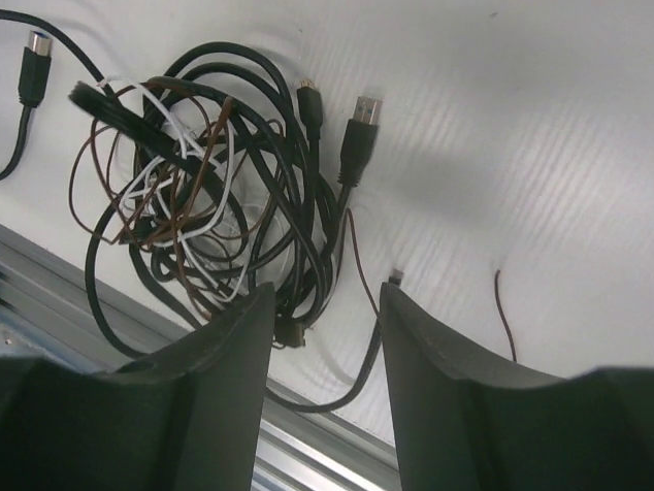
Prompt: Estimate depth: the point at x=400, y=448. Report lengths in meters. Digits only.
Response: 0.113

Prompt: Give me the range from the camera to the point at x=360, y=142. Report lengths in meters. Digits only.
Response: 0.228

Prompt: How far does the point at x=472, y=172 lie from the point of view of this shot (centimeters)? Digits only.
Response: 22.5

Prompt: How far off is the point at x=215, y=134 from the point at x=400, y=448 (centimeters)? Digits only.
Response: 17.2

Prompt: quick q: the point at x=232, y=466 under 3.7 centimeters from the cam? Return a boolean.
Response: false

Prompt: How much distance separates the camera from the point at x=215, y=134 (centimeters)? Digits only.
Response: 21.3

